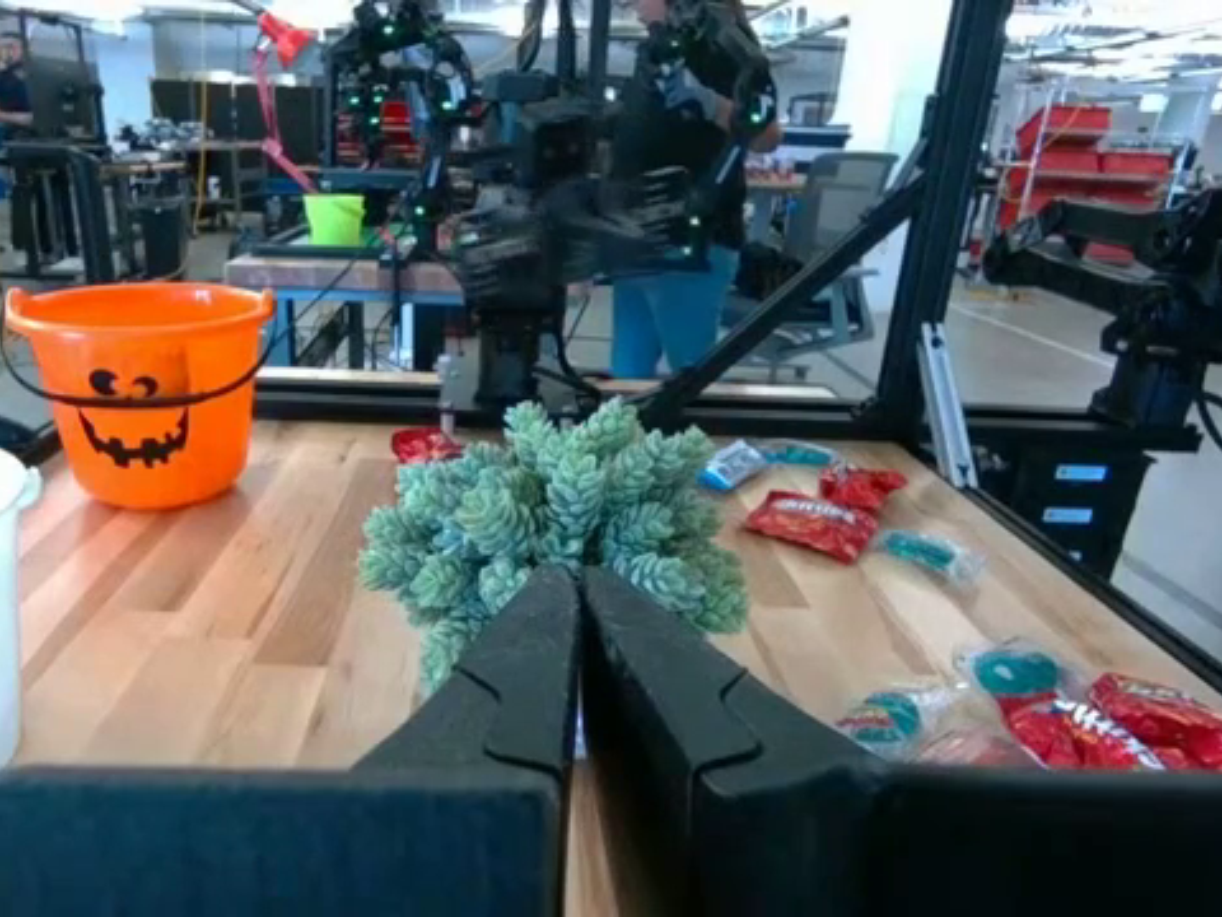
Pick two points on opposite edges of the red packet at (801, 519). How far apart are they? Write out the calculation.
Actual size ≈ 7.7 cm
Edges: (759, 505), (868, 542)
Apparent size = √((868 - 759)² + (542 - 505)²) = 115 px
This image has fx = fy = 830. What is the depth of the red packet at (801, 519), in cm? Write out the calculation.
Depth = focal length × actual size / apparent size = 830 × 7.7 / 115 = 55.6 cm
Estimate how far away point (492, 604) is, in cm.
29.6
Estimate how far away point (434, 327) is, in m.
1.968
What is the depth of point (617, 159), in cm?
59.1
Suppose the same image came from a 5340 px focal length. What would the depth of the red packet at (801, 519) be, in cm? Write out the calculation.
Depth = focal length × actual size / apparent size = 5340 × 7.7 / 115 = 357.5 cm
